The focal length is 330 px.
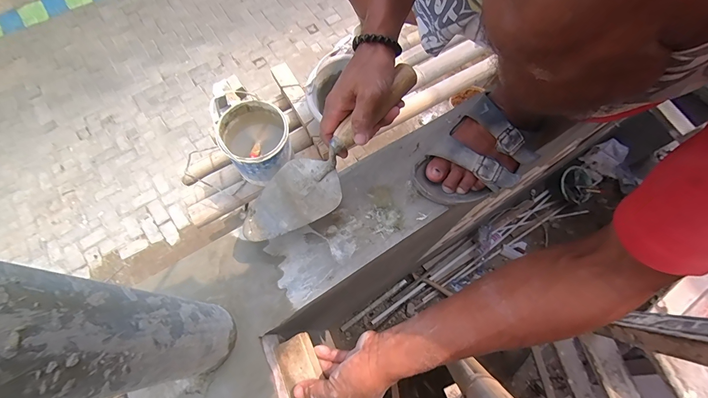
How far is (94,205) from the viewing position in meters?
2.24

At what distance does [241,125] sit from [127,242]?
6.048 ft

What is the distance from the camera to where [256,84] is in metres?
2.60

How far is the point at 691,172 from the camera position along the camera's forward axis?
0.719 feet

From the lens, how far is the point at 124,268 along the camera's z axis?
2.13 meters

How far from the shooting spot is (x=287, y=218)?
40.1 cm

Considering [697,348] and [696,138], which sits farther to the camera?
[697,348]

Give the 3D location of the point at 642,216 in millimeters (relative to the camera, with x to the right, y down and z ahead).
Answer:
(211, 13, 244)

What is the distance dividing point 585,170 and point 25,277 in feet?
7.96

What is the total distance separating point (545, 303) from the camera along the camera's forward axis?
304mm

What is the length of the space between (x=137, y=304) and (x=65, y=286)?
0.190 feet

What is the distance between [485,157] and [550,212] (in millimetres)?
1890

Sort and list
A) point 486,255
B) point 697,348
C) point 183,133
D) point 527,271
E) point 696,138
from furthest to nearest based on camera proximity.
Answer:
1. point 183,133
2. point 486,255
3. point 697,348
4. point 527,271
5. point 696,138

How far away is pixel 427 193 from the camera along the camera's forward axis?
453mm

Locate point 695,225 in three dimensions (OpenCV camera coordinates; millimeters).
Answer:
(227, 18, 222)

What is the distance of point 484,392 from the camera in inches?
25.14

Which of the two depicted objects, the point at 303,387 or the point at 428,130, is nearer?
the point at 303,387

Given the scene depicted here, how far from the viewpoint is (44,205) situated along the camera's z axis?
2174mm

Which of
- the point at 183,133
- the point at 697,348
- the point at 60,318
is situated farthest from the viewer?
the point at 183,133

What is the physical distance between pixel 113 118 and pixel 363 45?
105.75 inches

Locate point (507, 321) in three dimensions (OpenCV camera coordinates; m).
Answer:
(0.144, 0.114, 0.313)

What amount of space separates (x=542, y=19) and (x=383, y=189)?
325mm
